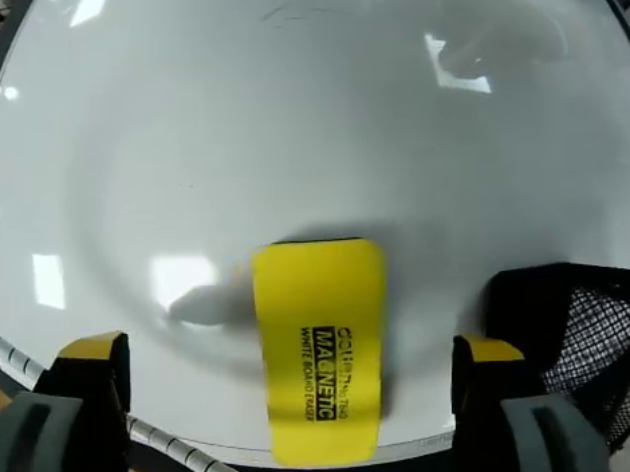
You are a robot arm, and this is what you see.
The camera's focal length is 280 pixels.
point (77, 238) depth - 128 millimetres
point (89, 114) rearward offset from point (345, 419) - 22 millimetres
sensor-to-point (469, 93) distance - 127 millimetres
estimated depth of point (306, 115) - 127 millimetres
point (271, 427) camera distance - 107 millimetres
